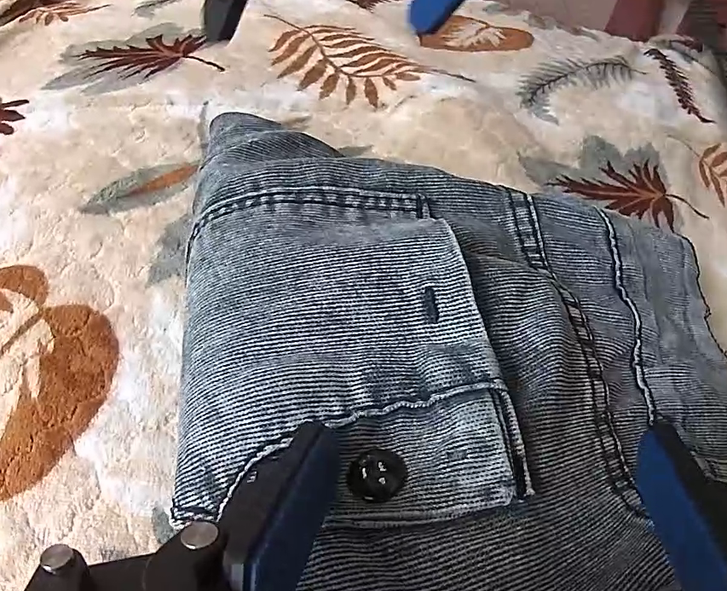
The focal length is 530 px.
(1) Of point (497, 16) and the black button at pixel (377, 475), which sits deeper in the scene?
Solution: point (497, 16)
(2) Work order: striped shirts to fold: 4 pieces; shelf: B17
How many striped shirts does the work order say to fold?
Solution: 4 pieces
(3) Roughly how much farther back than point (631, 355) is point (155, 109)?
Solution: about 13.9 centimetres
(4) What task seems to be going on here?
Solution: A gripper seems to be folding or handling a garment.
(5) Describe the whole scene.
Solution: A folded grey-blue garment with fine dark stripes and contrast stitching lies on a cream cover patterned with leaves in brown, orange, dark red and grey. A cuff with a dark button and a buttonhole faces up. Black and blue gripper jaws reach in from the bottom of the view, and more dark and blue parts show at the top.
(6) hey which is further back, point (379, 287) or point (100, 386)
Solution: point (100, 386)
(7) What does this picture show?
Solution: It shows a striped, denim-like garment folded on a leaf-patterned cover, with a gripper's black and blue jaws close to it.
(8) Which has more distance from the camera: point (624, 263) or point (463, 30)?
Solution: point (463, 30)
